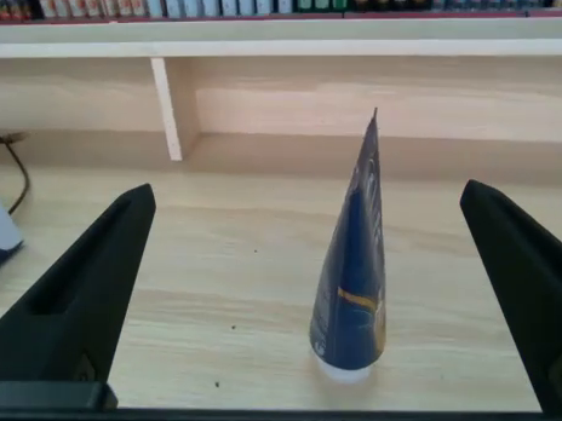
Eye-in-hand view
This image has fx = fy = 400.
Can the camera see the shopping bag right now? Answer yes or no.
No
